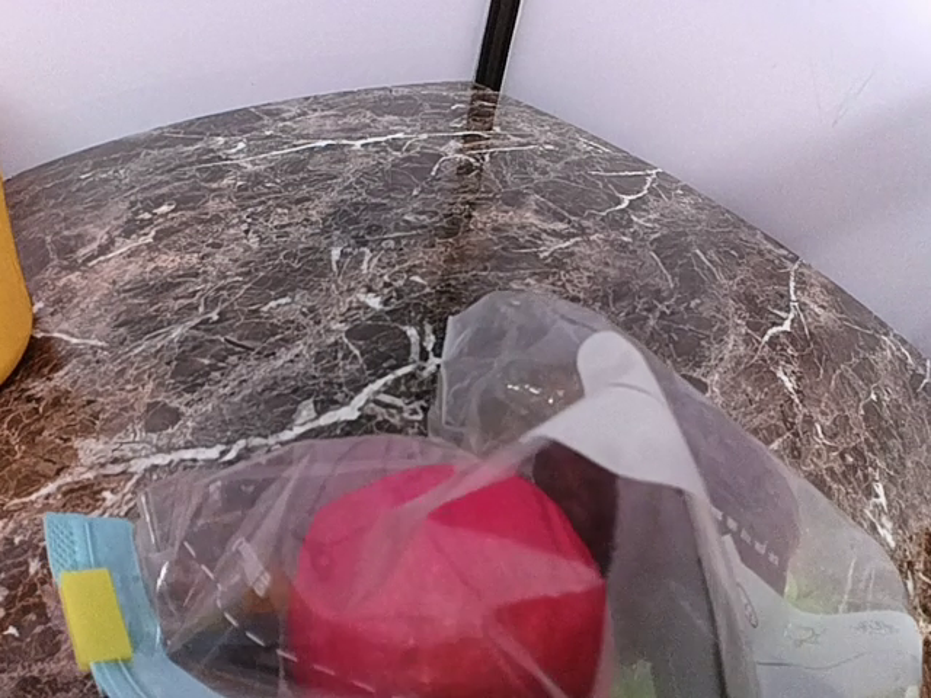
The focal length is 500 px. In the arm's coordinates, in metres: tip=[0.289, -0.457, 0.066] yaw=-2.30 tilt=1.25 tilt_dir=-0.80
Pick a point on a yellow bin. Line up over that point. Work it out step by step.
Yellow bin: at (18, 335)
Spot straight below the gripper: (430, 664)
Error right in the image ≈ -0.189 m
Error up in the image ≈ 0.093 m
Image right, in the arm's axes = (cos(yaw), sin(yaw)) = (cos(-2.30), sin(-2.30)) = (-0.666, -0.746)
Image up, in the arm's axes = (-sin(yaw), cos(yaw)) = (0.746, -0.666)
Move = error right · image right + error up · image up = -0.189 · (-0.666, -0.746) + 0.093 · (0.746, -0.666) = (0.195, 0.079) m
New position = tip + move = (0.289, -0.457) + (0.195, 0.079) = (0.484, -0.378) m
Distance to move = √(0.195² + 0.079²) = 0.210 m
Lined up to begin with (within 0.02 m)? 0.210 ≥ 0.02, so no
